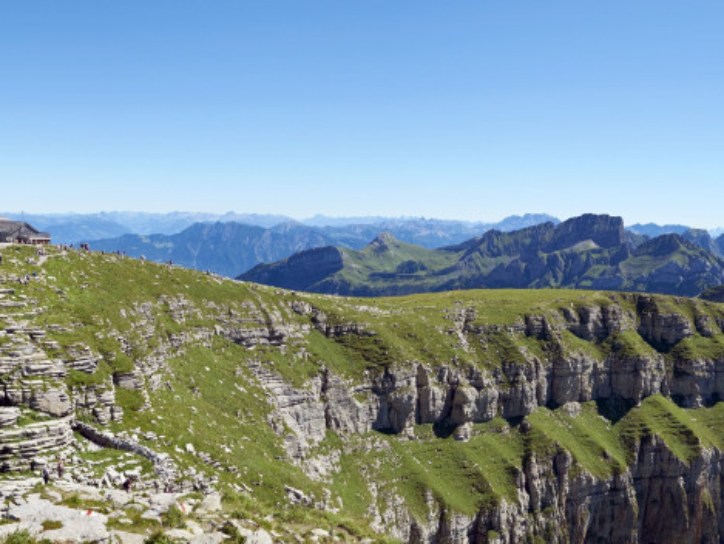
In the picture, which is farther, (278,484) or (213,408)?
(213,408)

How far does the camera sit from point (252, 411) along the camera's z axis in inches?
3022

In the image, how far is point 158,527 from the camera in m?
25.2

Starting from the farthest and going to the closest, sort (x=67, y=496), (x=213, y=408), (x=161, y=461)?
(x=213, y=408)
(x=161, y=461)
(x=67, y=496)

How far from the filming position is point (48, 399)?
139ft

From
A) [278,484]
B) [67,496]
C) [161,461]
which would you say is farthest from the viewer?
[278,484]

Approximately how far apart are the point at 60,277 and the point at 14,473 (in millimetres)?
37156

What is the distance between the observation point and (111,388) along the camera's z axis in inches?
1925

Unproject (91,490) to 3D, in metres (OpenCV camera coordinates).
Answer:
(-15.52, 12.62, 31.53)

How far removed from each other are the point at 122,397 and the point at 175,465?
11.5 meters

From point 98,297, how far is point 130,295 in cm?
628

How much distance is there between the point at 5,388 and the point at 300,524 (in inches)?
1078

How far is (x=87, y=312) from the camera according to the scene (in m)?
62.4

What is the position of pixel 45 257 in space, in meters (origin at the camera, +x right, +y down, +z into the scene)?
(-40.87, -1.98, 71.53)

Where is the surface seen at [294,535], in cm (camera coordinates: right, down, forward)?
(-323, 1210, 2691)

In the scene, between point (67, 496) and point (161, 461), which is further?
point (161, 461)

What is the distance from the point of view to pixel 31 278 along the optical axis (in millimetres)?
61092

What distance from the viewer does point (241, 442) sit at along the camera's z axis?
6368 cm

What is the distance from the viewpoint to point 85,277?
71.4m

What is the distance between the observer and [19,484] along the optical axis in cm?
3379

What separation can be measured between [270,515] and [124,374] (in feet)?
99.2

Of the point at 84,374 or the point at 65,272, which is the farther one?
the point at 65,272

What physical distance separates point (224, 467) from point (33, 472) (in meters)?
19.0
